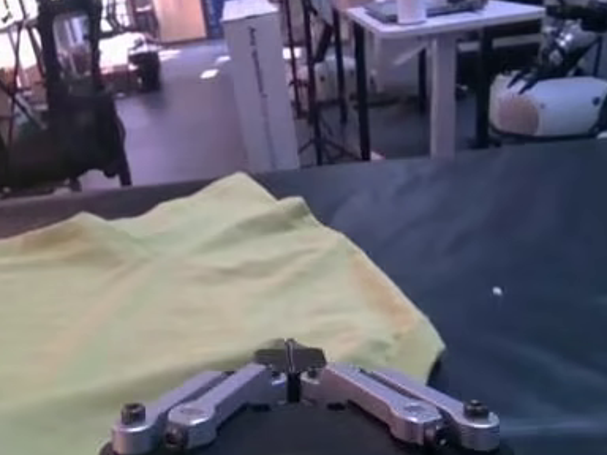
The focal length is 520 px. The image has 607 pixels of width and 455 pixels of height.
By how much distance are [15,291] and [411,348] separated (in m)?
0.296

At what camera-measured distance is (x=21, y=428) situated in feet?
0.844

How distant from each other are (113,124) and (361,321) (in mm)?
1884

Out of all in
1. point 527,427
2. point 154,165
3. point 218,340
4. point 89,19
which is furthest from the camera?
point 154,165

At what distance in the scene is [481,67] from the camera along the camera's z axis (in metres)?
2.193

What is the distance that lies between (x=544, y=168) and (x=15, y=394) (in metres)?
0.447

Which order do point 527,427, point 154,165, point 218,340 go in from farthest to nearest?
point 154,165 → point 218,340 → point 527,427

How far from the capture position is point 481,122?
2287 mm

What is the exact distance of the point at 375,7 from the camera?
155.7 centimetres

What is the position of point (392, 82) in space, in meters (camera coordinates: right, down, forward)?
(0.556, -0.910, 3.337)

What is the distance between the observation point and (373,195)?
462mm

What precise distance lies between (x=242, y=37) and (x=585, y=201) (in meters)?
0.821

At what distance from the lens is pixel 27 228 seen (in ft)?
1.565

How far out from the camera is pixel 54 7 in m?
1.593

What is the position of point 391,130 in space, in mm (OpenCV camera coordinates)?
(485, -543, 2966)

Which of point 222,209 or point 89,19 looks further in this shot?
point 89,19

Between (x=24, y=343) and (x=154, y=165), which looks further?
(x=154, y=165)

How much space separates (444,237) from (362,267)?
0.074 metres

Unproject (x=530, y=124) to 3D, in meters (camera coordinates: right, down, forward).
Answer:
(1.026, -0.470, 2.451)

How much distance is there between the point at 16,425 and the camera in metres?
0.260

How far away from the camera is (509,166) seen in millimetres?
485

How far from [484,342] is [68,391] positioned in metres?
0.231

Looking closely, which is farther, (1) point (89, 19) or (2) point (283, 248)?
(1) point (89, 19)
